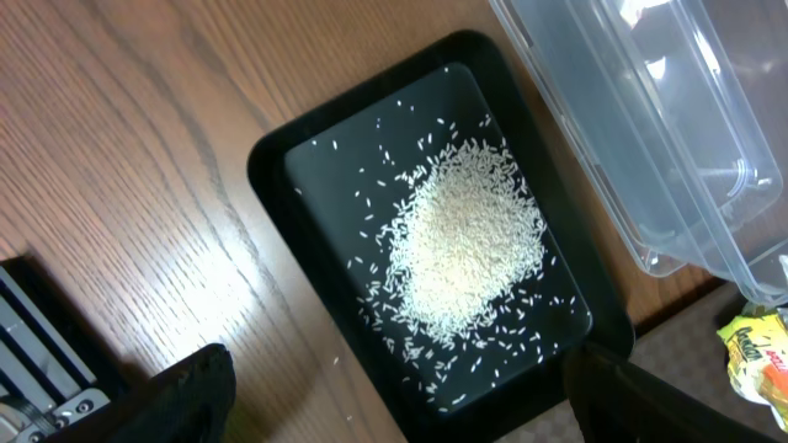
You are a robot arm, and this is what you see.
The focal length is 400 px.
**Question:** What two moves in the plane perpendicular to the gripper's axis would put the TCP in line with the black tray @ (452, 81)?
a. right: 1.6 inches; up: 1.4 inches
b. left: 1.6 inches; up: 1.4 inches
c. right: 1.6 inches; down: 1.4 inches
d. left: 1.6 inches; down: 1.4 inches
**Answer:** a

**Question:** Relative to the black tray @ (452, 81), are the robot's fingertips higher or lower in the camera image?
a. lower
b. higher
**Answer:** a

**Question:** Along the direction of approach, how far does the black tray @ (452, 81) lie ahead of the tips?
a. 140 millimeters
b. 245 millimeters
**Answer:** b

